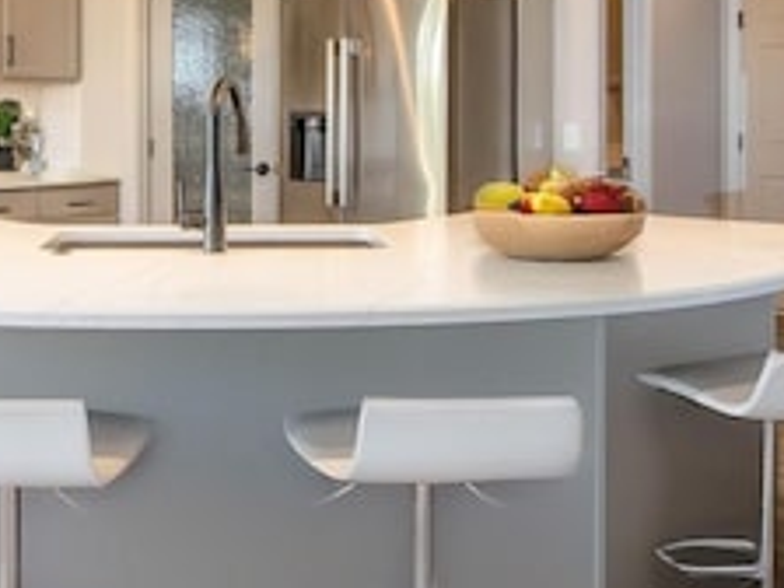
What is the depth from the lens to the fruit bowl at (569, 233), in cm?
228.9
